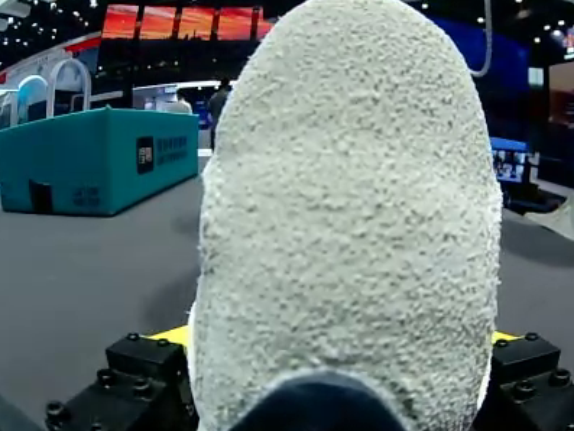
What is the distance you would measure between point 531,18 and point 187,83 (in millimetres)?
6293

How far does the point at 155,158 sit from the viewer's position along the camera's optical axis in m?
0.485

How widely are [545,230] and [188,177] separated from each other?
672 mm

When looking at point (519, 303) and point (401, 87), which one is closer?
point (401, 87)

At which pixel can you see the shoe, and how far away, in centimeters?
[349, 230], 5.0 centimeters

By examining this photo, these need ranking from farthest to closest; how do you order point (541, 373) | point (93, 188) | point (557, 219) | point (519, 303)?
point (557, 219)
point (93, 188)
point (519, 303)
point (541, 373)

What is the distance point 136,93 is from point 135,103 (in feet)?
0.624

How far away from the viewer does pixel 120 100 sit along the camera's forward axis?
4925mm

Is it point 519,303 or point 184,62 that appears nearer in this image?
point 519,303

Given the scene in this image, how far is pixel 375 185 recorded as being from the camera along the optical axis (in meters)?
0.050

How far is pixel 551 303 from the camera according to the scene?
0.153 m

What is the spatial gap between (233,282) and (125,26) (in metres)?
6.604

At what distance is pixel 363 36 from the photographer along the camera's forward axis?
0.171 feet

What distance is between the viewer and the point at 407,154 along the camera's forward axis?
0.166 feet

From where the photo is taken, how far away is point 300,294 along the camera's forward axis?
1.95 inches

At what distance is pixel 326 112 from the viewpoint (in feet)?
0.173

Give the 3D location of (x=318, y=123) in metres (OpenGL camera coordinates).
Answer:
(0.005, 0.016, -0.053)

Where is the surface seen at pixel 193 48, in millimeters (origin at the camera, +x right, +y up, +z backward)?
(-1865, 3010, -4877)
